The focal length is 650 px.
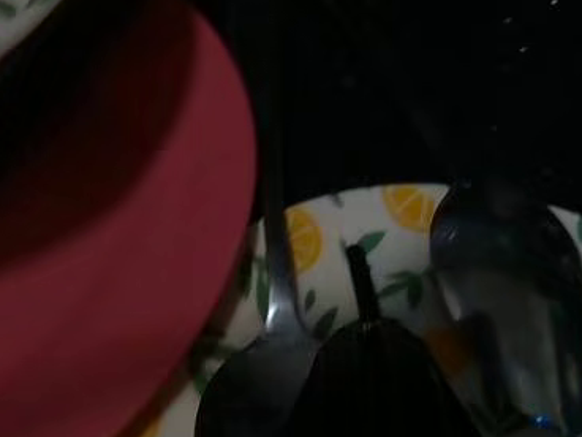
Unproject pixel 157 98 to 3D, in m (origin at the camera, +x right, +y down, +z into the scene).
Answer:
(-0.038, -0.034, 0.185)

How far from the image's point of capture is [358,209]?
170 mm

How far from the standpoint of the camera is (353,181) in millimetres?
187

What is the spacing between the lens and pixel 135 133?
7.03 inches

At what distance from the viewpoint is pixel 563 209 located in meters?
0.194

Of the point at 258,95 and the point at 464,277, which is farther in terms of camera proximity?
the point at 258,95

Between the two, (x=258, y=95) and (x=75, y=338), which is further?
(x=258, y=95)

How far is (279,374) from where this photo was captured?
0.121 meters

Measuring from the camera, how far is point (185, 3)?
204 millimetres

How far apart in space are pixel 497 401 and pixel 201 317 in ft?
0.232

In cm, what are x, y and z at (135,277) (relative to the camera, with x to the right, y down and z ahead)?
(-3.6, 1.4, 15.1)

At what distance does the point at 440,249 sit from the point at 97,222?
87mm

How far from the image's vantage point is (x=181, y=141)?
6.90 inches

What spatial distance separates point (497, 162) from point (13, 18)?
5.68 inches

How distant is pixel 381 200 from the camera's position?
17.2cm

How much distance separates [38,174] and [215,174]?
0.047m

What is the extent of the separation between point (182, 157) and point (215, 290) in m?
0.044

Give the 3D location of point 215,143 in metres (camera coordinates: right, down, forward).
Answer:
(-0.020, -0.020, 0.173)

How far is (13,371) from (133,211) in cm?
4.6

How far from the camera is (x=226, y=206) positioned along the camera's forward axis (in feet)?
0.525
